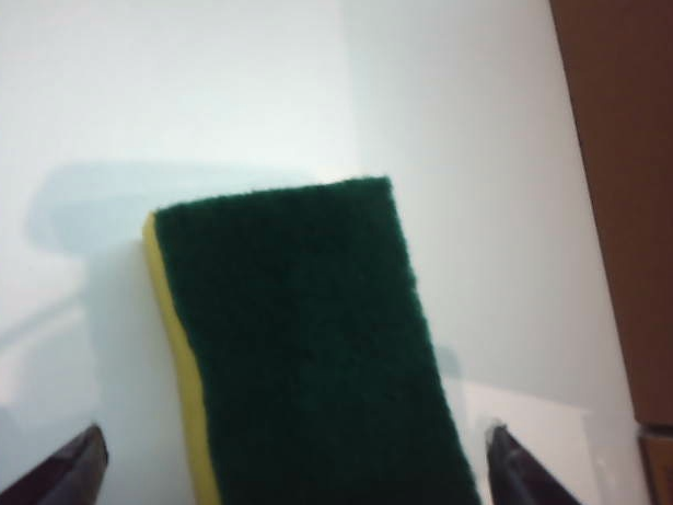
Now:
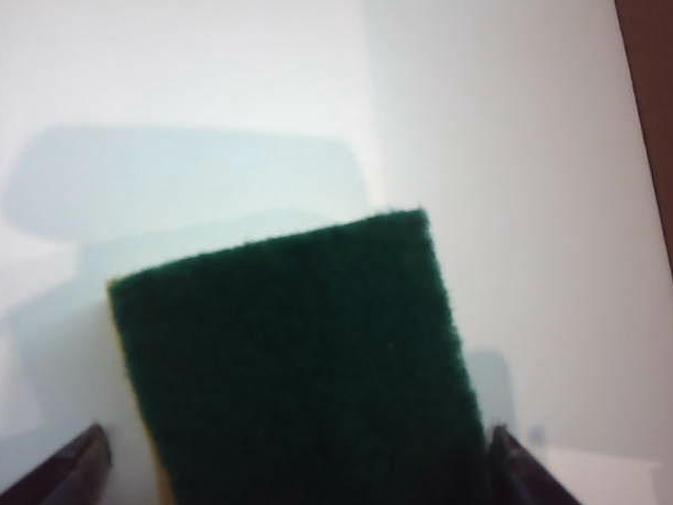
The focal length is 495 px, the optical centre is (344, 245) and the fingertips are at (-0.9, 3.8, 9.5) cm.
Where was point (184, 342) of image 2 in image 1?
[208, 256]
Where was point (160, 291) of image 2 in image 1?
[191, 220]
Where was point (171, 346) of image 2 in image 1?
[198, 259]
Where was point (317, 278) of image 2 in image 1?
[306, 222]
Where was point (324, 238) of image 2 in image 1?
[312, 192]
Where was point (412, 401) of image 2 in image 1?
[374, 316]
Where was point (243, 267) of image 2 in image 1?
[251, 209]
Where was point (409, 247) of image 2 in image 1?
[376, 204]
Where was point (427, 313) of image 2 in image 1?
[390, 256]
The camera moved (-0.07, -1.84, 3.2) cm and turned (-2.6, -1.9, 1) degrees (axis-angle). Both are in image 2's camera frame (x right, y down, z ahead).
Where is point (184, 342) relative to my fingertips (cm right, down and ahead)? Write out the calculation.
In image 1: (208, 256)
Lens distortion: small
Corrected for the turn = (208, 256) rotated by (2.6, 1.9, -1) degrees = (226, 236)
Parallax in y = 236 - 342 = -106 px
Pixels from centre = 236 - 245 = -9 px
Depth = (focal length * move down - pixels from centre * move ahead) / parallax = (495 * (-1.84) - (-9) * 3.2) / (-106) = (-910.8 - (-28.8)) / (-106) = -882 / (-106) = 8.3 cm
Right of the camera = (x - centre x) * depth / focal length = (184 - 344) * 8.3 / 495 = -2.7 cm
Down from the camera = (y - centre y) * depth / focal length = (342 - 245) * 8.3 / 495 = 1.6 cm
From the fingertips = (right, down, depth) - fingertips = (-2.7, 1.6, 8.3) - (-0.9, 3.8, 9.5) = (-1.8, -2.2, -1.2) cm
Between the fingers? no
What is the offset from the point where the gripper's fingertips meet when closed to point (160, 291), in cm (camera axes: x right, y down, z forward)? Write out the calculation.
In image 1: (191, 220)
Lens distortion: small
Corrected for the turn = (191, 220) rotated by (2.6, 1.9, -1) degrees = (208, 200)
Parallax in y = 200 - 291 = -91 px
Pixels from centre = 200 - 245 = -45 px
Depth = (focal length * move down - pixels from centre * move ahead) / parallax = (495 * (-1.84) - (-45) * 3.2) / (-91) = (-910.8 - (-144)) / (-91) = -766.8 / (-91) = 8.4 cm
Right of the camera = (x - centre x) * depth / focal length = (160 - 344) * 8.4 / 495 = -3.1 cm
Down from the camera = (y - centre y) * depth / focal length = (291 - 245) * 8.4 / 495 = 0.8 cm
From the fingertips = (right, down, depth) - fingertips = (-3.1, 0.8, 8.4) - (-0.9, 3.8, 9.5) = (-2.2, -3.0, -1.1) cm
Between the fingers? no
